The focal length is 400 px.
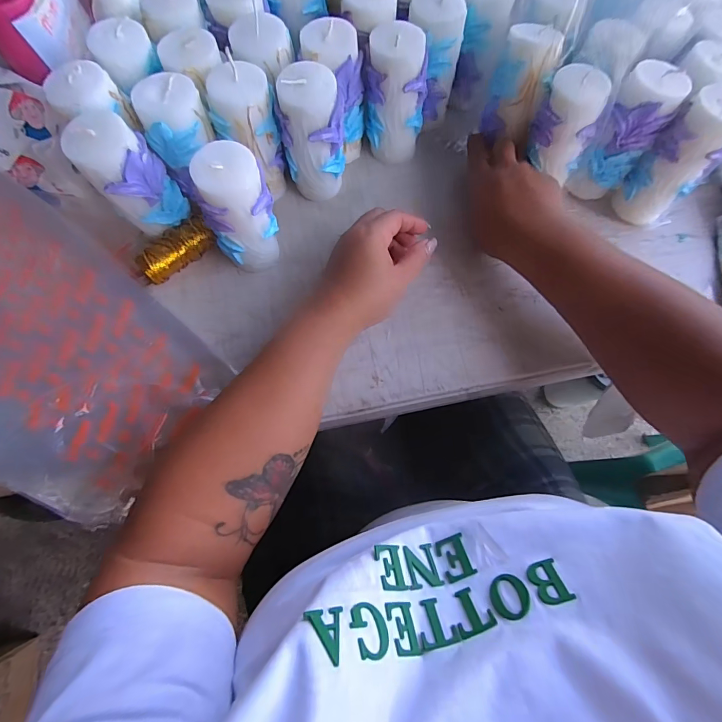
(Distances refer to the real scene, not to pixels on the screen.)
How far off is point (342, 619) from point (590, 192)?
0.430 m

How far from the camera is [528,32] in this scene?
327mm

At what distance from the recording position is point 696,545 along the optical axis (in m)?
0.186

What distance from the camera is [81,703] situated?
0.609 feet

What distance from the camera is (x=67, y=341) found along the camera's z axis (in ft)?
1.136

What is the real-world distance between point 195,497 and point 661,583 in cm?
25.4

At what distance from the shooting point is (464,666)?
0.172 metres

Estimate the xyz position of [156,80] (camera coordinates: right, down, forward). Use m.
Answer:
(-0.153, -0.212, 0.303)

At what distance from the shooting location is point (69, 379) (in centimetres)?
33.8

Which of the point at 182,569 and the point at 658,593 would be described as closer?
the point at 658,593

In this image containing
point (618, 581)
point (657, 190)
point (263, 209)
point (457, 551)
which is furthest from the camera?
point (657, 190)

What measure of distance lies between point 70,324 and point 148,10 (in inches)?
10.49

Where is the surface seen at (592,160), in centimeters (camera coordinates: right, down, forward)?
(21.6, -18.7, 36.2)

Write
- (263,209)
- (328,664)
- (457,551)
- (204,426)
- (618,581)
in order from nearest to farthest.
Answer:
(328,664), (618,581), (457,551), (204,426), (263,209)

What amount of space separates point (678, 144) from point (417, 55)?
22.7 centimetres

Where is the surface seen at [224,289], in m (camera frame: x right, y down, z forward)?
(-0.125, -0.067, 0.372)

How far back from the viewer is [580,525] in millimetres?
219

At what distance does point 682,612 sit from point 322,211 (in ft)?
1.258

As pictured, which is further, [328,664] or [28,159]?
[28,159]

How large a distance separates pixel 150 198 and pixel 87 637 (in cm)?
29.3

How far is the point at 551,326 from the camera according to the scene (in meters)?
0.358

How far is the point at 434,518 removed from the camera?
0.814ft

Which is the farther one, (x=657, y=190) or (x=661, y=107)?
(x=657, y=190)
